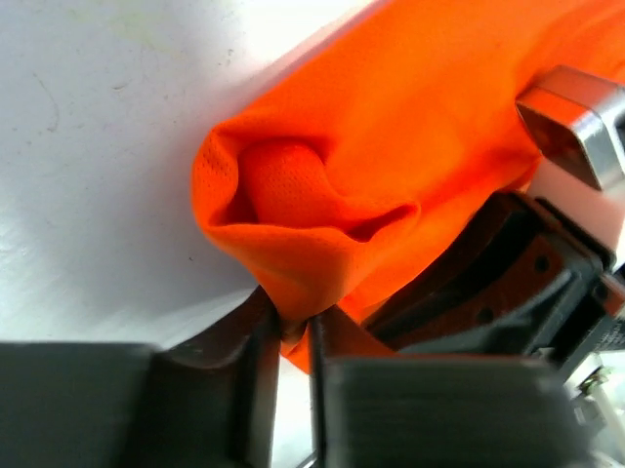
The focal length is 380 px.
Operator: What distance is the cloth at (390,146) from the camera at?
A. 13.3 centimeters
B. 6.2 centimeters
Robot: A
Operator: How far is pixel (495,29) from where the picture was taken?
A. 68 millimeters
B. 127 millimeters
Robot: B
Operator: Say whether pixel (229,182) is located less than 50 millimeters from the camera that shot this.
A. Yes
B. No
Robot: B
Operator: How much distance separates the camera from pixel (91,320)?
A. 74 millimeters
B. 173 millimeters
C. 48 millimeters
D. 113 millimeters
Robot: D
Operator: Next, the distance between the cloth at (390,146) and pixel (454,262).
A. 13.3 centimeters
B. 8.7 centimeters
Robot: B
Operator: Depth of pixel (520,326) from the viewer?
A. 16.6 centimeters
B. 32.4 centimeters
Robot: A
